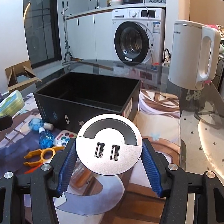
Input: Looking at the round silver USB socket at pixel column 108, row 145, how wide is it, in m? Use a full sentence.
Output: Measured across, the round silver USB socket at pixel column 108, row 145 comes to 0.057 m.
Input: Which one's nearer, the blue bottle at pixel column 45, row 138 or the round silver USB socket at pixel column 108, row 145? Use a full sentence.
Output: Of the two, the blue bottle at pixel column 45, row 138 and the round silver USB socket at pixel column 108, row 145, the one nearest the camera is the round silver USB socket.
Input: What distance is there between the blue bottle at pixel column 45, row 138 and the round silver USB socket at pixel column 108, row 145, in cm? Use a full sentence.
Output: In the real scene, the blue bottle at pixel column 45, row 138 and the round silver USB socket at pixel column 108, row 145 are separated by 14.9 cm, point to point.
